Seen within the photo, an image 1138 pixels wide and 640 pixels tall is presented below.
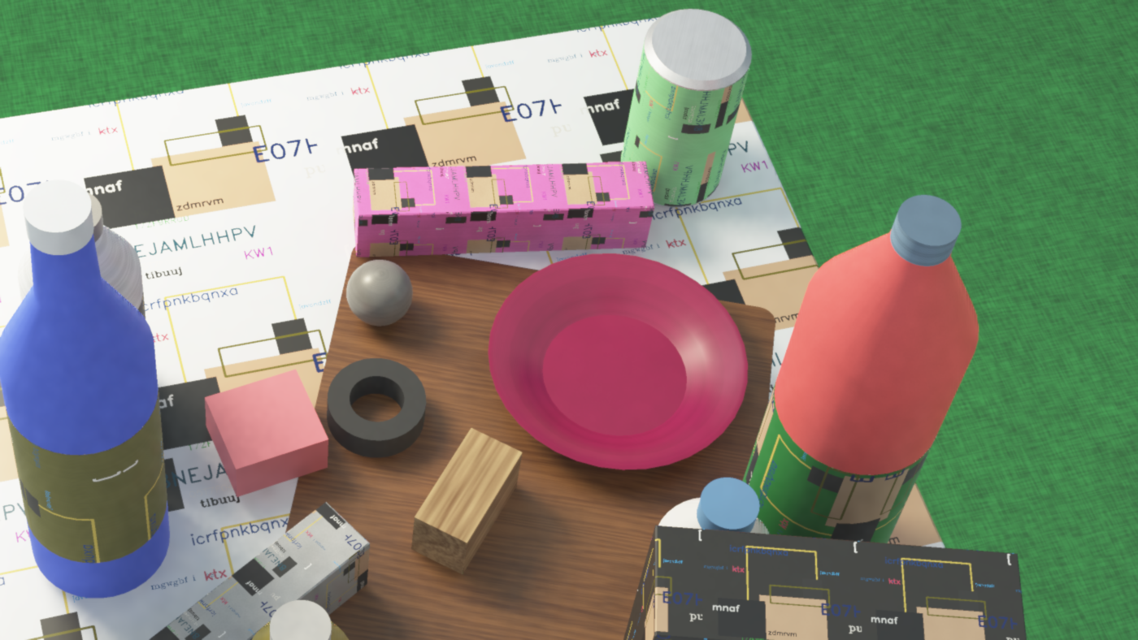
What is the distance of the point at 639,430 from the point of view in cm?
130.0

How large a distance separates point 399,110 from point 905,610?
570 millimetres

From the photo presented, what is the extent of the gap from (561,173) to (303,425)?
0.782ft

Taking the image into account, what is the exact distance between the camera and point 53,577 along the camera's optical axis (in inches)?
47.13

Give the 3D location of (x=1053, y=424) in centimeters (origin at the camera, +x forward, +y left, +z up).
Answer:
(237.3, -52.5, -11.3)

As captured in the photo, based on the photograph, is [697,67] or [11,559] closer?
[11,559]

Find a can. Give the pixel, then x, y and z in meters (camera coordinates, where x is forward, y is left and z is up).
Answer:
(687, 103), at (1.321, -0.071, 0.131)

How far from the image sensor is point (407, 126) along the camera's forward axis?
4.668 feet

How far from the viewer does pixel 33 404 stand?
3.453 feet

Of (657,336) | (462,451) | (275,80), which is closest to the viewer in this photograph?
(462,451)

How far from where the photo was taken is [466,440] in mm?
1245

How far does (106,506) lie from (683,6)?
5.459 feet

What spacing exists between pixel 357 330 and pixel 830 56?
1438 mm

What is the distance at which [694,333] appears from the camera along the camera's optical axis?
133.8cm

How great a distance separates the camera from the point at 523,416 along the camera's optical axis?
1.279 metres

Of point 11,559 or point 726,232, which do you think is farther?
point 726,232

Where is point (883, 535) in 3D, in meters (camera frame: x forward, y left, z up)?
(1.192, -0.172, -0.118)

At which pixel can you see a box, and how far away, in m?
(501, 208), 1.337 m

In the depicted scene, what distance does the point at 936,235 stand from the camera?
39.89 inches
